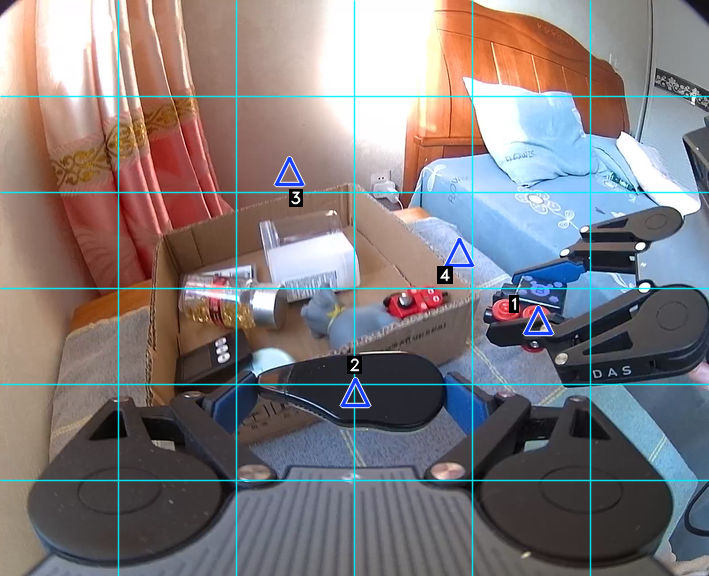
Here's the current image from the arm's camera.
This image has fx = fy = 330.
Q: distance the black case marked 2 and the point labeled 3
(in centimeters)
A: 104.5
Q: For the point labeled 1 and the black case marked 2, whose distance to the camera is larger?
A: point labeled 1
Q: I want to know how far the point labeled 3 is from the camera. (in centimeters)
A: 104.8
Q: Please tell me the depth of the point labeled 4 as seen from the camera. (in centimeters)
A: 42.4
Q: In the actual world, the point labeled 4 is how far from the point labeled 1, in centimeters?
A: 26.8
